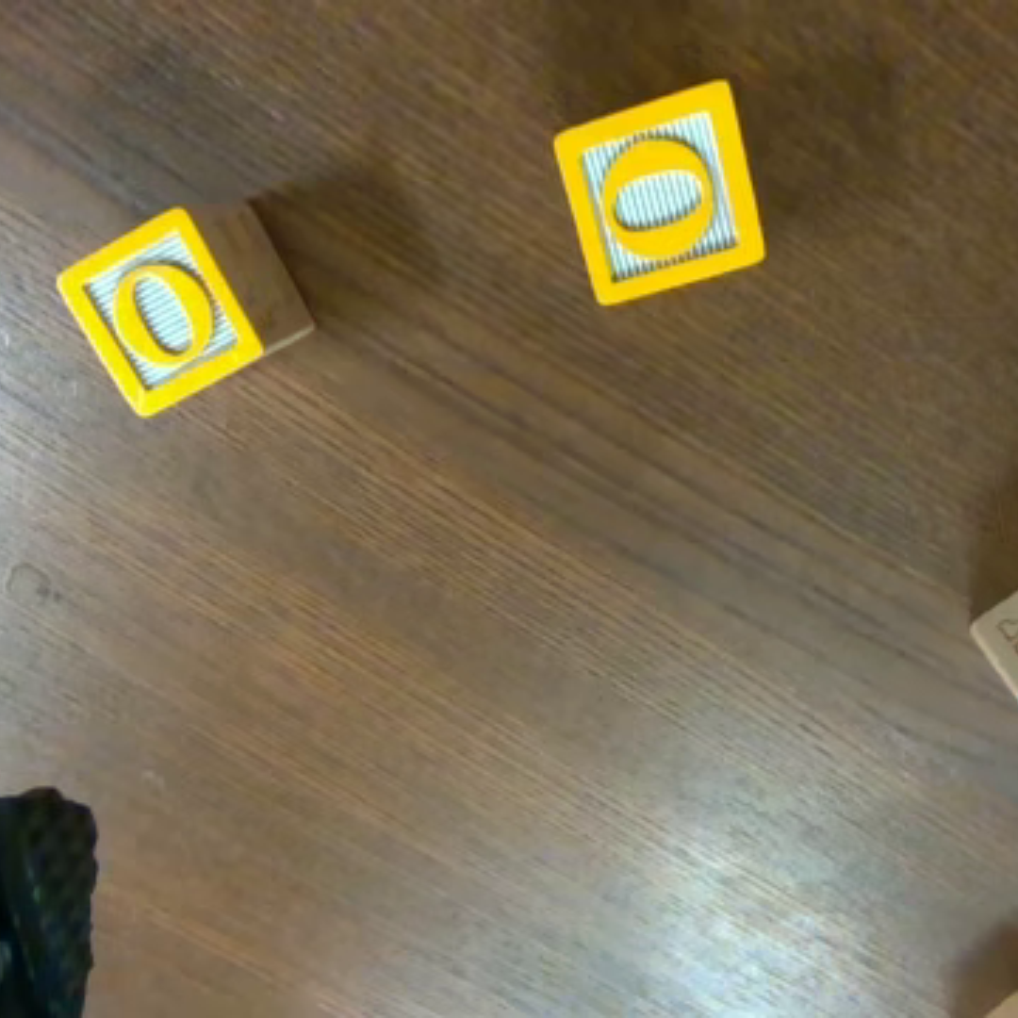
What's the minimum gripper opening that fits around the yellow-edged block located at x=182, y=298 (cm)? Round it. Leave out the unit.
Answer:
3
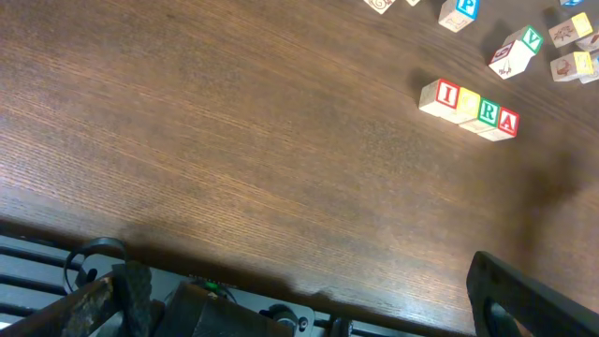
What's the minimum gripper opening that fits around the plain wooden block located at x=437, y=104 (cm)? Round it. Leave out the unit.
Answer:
4
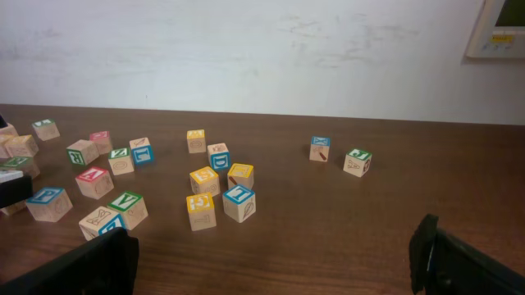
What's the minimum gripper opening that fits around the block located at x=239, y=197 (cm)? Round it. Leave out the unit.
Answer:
5
